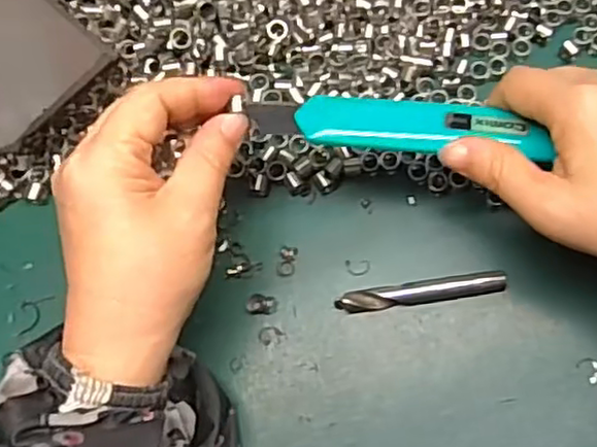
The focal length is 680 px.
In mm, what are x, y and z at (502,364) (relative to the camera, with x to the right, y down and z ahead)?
(96, 66, 306)

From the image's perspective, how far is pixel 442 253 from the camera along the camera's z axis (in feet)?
1.08

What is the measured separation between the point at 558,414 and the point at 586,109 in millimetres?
145

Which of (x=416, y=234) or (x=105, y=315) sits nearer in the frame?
(x=105, y=315)

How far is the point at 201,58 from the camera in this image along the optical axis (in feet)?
1.17

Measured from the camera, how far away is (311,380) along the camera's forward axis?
320 millimetres

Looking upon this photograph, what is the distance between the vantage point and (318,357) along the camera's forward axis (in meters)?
0.32

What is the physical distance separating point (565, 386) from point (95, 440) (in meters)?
0.20

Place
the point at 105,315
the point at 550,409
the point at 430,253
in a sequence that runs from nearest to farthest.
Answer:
1. the point at 105,315
2. the point at 550,409
3. the point at 430,253

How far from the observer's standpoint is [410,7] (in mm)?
351

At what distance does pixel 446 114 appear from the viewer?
0.916 feet

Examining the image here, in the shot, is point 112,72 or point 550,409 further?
point 112,72

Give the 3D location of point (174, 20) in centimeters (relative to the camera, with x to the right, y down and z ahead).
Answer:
(-5.9, -10.3, 35.5)

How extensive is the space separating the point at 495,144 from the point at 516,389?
0.12m

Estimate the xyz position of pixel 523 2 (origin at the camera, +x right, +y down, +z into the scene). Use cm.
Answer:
(12.2, -12.0, 34.8)

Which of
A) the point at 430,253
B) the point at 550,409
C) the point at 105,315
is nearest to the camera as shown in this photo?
the point at 105,315

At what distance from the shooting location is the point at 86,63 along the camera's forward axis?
1.095 ft

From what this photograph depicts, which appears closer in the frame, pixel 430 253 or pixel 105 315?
pixel 105 315

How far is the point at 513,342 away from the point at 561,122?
11.6 cm

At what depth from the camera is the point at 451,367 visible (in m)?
0.31

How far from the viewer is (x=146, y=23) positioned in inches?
14.04

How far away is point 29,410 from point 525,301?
20.8cm
